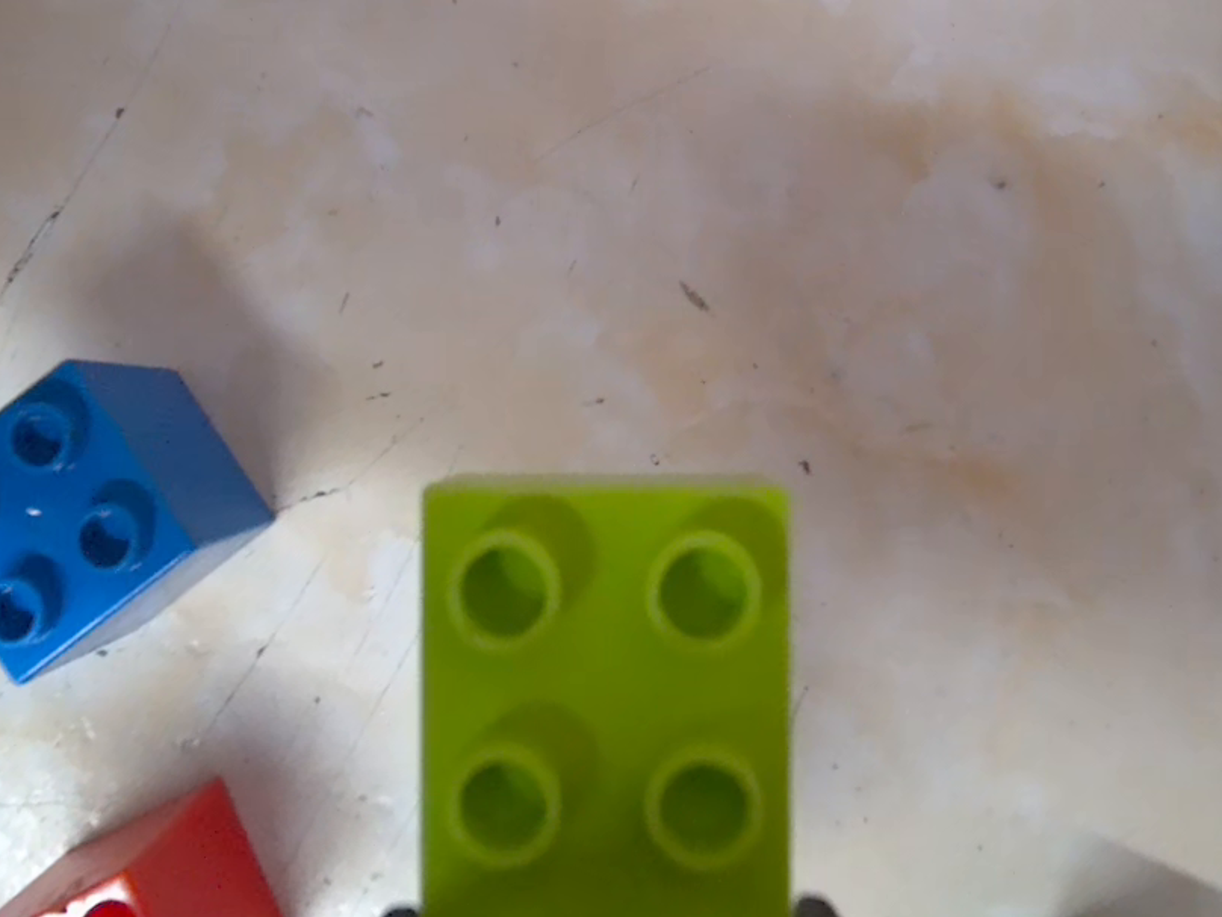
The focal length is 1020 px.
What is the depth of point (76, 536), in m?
0.141
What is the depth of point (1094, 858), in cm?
18.1
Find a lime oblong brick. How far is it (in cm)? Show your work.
Position in the image: (607, 596)
Endpoints: (424, 886), (788, 886)
Span in pixels = 788 − 424 = 364 px
Physical span ≈ 2.9 cm
Depth = focal length × physical span ÷ span in pixels = 1020 × 2.9 ÷ 364 = 8.1 cm
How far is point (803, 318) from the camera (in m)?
0.182
